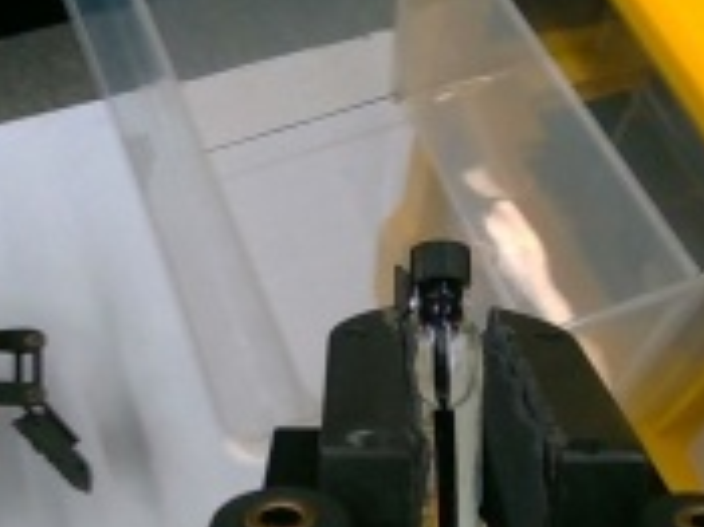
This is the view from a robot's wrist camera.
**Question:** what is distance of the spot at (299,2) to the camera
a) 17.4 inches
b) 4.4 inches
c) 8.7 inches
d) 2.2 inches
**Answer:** c

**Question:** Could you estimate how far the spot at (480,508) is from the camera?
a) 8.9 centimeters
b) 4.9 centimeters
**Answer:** a

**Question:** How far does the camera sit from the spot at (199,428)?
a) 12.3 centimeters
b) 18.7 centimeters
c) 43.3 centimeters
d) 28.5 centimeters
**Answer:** c

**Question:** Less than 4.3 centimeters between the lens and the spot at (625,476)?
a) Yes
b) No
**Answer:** b

